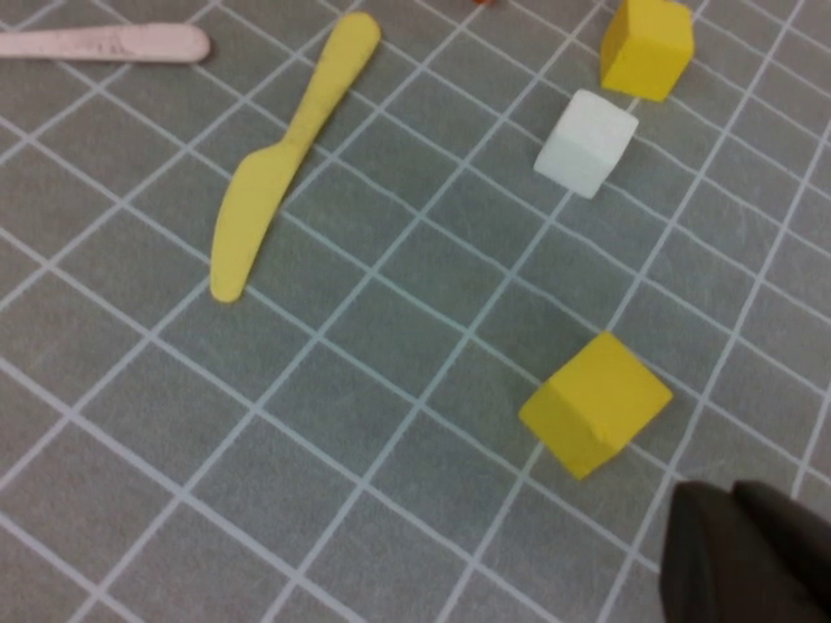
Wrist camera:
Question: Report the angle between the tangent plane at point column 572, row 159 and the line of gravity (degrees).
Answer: Around 5°

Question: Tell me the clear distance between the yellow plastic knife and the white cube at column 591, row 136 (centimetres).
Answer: Around 9.2 centimetres

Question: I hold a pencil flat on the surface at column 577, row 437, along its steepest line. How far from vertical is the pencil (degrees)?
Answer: Around 1°

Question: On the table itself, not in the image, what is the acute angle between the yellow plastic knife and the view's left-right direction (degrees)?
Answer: Around 71°

